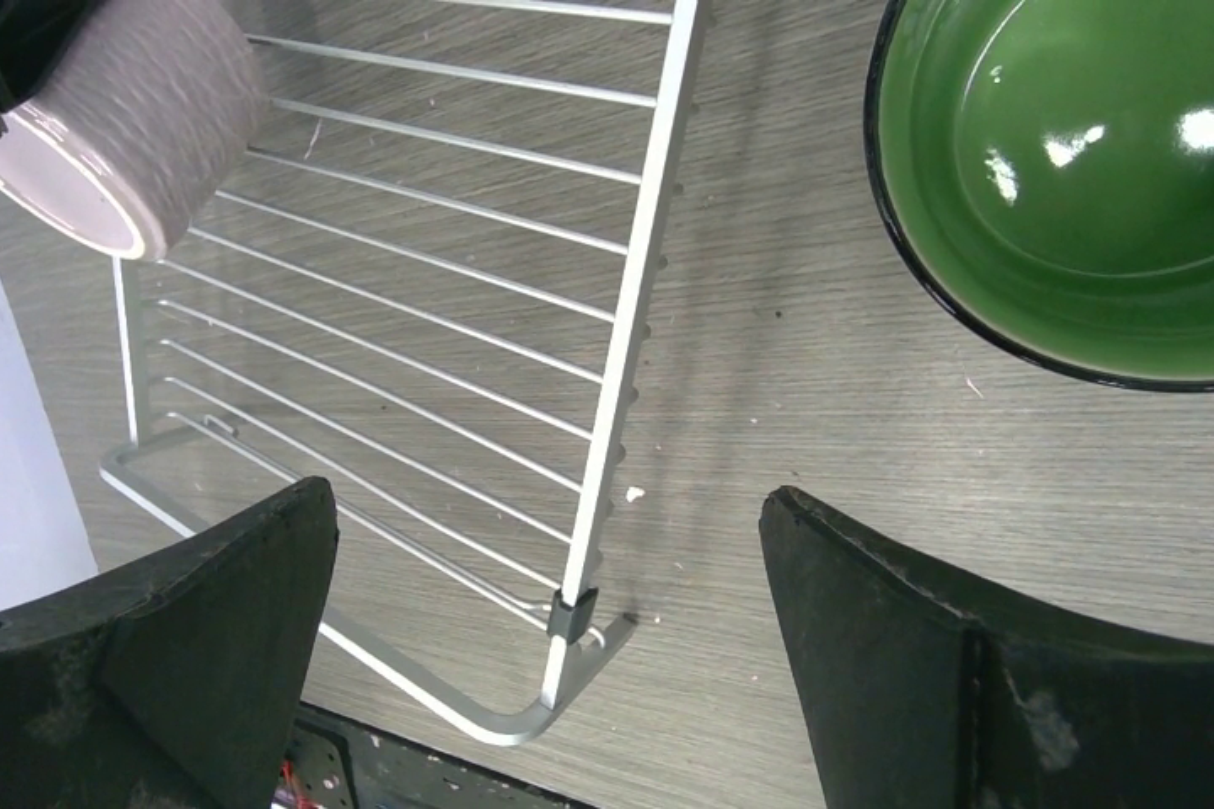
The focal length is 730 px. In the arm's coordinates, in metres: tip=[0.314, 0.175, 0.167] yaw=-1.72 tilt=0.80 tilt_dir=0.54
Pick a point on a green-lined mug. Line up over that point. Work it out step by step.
Green-lined mug: pixel (1073, 122)
Spot straight below the gripper: (778, 364)
Offset right in the image ≈ 0.080 m
Offset up in the image ≈ 0.081 m
Image right, in the arm's axes = (cos(yaw), sin(yaw)) = (cos(-1.72), sin(-1.72)) = (-0.149, -0.989)
Image up, in the arm's axes = (-sin(yaw), cos(yaw)) = (0.989, -0.149)
Move = offset right × image right + offset up × image up = 0.080 × (-0.149, -0.989) + 0.081 × (0.989, -0.149) = (0.068, -0.091) m
New position = tip + move = (0.314, 0.175) + (0.068, -0.091) = (0.382, 0.084) m
Length of the move = √(0.068² + (-0.091)²) = 0.114 m
Lined up already (within 0.02 m)? 0.114 ≥ 0.02, so no
